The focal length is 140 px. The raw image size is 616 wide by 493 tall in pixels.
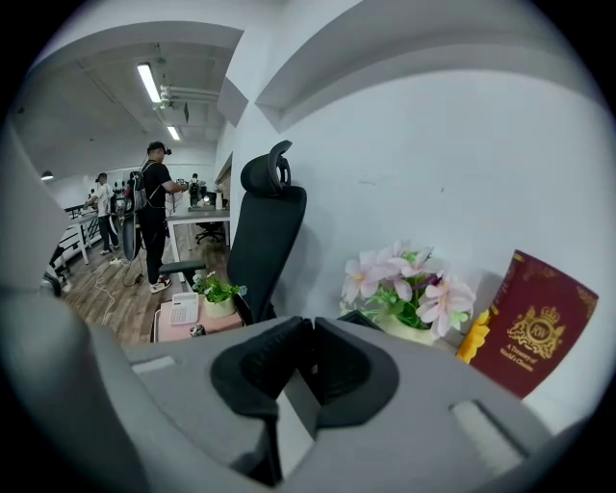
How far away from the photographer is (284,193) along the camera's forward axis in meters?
0.387

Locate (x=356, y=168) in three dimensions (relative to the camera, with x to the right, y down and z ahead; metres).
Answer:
(0.124, -0.206, 0.348)

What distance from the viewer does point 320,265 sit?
1.642ft

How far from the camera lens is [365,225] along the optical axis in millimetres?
351

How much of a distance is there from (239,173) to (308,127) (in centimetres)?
44.1

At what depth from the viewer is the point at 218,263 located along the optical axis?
6.210 ft

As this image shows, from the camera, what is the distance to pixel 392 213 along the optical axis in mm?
292

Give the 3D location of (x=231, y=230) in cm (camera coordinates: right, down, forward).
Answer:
(-59.0, -11.5, 101.8)

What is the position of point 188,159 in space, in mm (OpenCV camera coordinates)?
(-4065, -2896, 3593)

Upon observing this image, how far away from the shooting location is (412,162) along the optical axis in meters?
0.238

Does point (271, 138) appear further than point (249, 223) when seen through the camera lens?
Yes

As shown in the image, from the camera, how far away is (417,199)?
245 mm

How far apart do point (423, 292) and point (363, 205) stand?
0.837 ft

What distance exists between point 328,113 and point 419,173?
374 millimetres

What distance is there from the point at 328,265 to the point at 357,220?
179mm

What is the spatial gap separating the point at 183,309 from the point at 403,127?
90.6cm

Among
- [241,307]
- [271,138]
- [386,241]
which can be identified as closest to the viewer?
[386,241]

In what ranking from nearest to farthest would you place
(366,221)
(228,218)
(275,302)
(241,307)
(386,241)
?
1. (386,241)
2. (366,221)
3. (241,307)
4. (275,302)
5. (228,218)

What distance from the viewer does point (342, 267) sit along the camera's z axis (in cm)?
42.5

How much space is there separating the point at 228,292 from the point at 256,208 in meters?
0.333

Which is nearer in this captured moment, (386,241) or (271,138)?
(386,241)

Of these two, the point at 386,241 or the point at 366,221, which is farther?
the point at 366,221

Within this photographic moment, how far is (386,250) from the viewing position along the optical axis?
0.645ft
